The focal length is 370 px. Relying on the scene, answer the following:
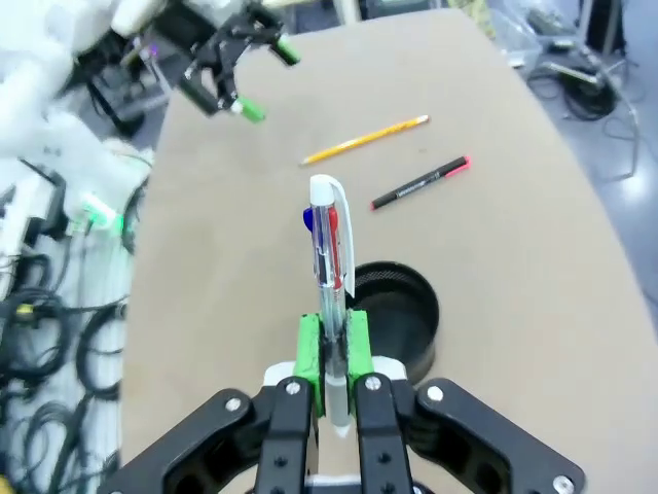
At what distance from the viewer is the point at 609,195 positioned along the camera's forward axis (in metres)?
1.262

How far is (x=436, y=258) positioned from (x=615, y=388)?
22.6cm

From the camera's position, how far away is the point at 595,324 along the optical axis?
0.291 meters

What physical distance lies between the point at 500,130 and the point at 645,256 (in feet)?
4.107

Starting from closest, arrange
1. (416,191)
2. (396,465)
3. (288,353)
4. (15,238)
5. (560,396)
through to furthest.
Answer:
(396,465)
(560,396)
(288,353)
(416,191)
(15,238)

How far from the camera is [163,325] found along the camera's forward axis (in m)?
0.405

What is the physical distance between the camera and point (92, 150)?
23.88 inches

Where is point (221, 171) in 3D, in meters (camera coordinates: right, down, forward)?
(-0.152, -0.116, 0.503)

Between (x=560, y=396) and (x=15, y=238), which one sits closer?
(x=560, y=396)

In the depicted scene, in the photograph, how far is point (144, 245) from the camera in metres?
0.473

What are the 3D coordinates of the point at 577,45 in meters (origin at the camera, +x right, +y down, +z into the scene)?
(1.449, -1.218, 1.593)

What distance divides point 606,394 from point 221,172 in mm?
532

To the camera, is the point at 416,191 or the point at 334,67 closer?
the point at 416,191

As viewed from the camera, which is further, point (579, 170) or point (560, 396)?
point (579, 170)

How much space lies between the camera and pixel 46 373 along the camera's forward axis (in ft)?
1.846

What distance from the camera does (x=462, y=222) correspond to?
37.8 centimetres

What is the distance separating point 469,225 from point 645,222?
4.660 ft

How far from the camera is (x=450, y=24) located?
0.564 m

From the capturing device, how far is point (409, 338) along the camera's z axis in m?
0.264

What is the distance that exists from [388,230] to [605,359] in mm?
263

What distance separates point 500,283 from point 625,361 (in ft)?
0.510

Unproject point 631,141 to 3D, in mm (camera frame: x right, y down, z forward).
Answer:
(1487, -554, 1344)

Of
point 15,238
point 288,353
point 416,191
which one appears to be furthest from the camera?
point 15,238
